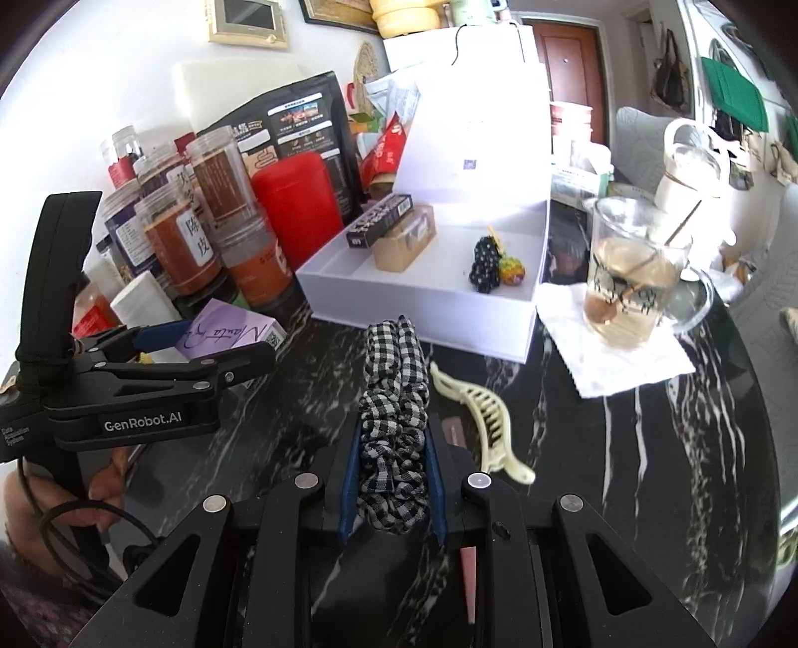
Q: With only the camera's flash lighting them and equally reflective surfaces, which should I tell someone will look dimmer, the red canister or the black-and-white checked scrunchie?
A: the red canister
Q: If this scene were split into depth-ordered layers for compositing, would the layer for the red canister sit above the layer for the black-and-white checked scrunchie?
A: no
